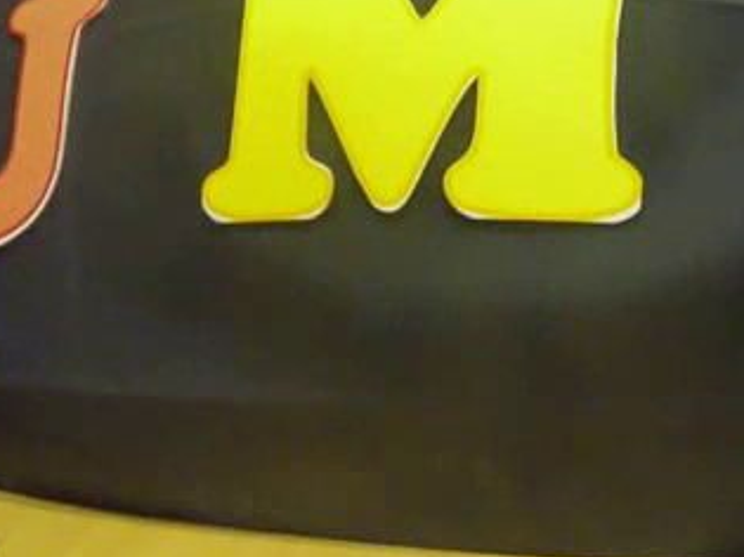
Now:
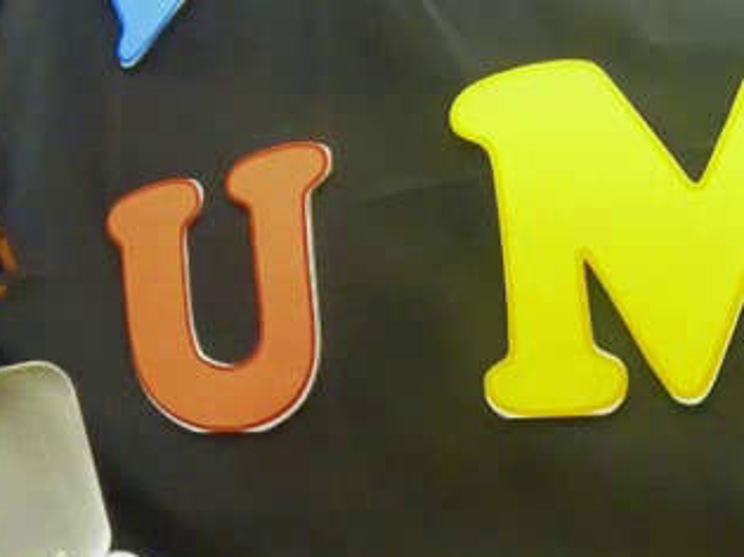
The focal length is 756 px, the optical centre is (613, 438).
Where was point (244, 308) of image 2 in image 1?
[0, 130]
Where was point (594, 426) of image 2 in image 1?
[299, 231]
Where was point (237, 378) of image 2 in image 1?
out of view
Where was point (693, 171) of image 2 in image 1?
[421, 8]
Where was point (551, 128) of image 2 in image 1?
out of view
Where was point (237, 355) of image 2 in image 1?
out of view
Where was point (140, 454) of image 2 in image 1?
out of view
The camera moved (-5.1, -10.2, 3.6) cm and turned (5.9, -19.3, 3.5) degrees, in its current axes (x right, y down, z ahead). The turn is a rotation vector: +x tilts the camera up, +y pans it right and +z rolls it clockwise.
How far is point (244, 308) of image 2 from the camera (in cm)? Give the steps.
In image 1: (0, 130)
Lens distortion: too large to triangulate
Depth by eye ≈ 66.6 cm
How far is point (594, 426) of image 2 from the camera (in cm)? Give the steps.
In image 1: (299, 231)
Lens distortion: too large to triangulate
Depth by eye ≈ 59.1 cm
